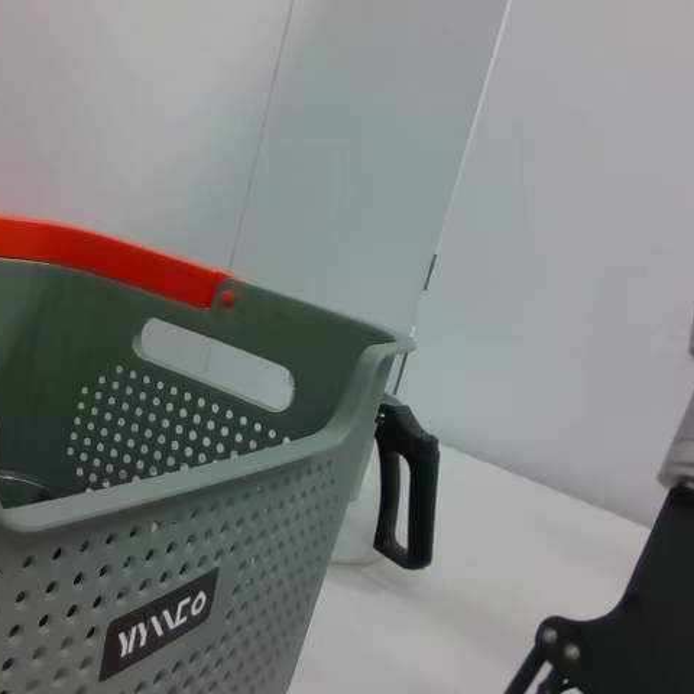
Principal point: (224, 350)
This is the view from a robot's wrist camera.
Roughly where is the black handle relative to the camera, in meters? Use x right, y down, z forward for the axes and give x, y, z.

(0.118, 0.055, 0.594)

